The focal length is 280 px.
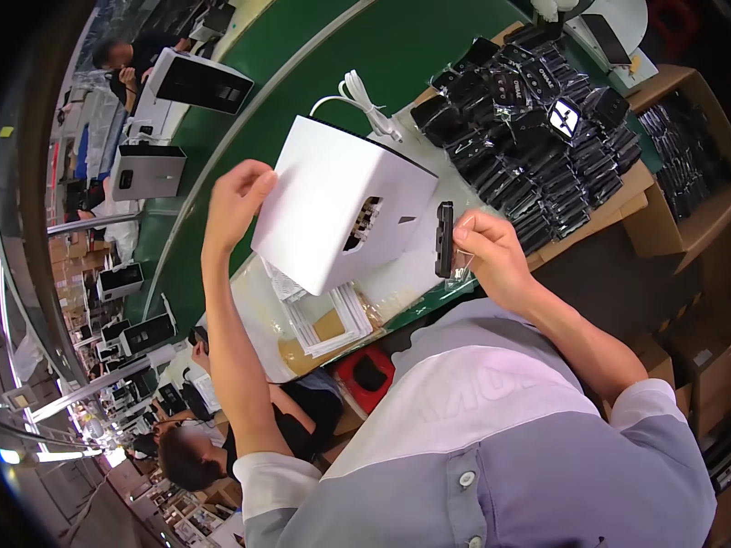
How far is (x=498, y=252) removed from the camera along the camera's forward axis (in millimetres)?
261

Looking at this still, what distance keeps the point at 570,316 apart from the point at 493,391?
0.497 feet

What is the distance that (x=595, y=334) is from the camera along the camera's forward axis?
0.839ft

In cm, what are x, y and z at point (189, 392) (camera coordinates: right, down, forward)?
(-113.2, 72.8, 141.3)

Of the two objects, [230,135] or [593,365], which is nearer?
[593,365]

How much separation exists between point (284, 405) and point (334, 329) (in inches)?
16.15

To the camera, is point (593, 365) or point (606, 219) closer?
point (593, 365)

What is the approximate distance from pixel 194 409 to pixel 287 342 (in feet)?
3.962

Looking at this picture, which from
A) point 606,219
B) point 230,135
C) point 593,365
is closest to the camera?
point 593,365

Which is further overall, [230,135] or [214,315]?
[230,135]

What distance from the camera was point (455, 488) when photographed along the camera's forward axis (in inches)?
5.52

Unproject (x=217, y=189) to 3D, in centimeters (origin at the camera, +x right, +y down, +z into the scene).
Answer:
(-19.3, -10.7, 31.6)

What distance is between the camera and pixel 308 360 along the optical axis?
32.97 inches

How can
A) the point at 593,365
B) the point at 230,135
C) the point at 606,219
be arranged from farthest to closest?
the point at 230,135
the point at 606,219
the point at 593,365

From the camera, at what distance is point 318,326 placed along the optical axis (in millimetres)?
781

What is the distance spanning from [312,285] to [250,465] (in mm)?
238

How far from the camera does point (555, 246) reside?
0.492 metres

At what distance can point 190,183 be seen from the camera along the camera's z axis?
3.343 ft

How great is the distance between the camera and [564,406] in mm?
162

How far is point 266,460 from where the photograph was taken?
9.92 inches

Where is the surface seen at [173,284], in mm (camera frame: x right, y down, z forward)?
(-1102, 51, 1333)

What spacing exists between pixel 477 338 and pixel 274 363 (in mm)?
795

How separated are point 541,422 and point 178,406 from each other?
2221 mm
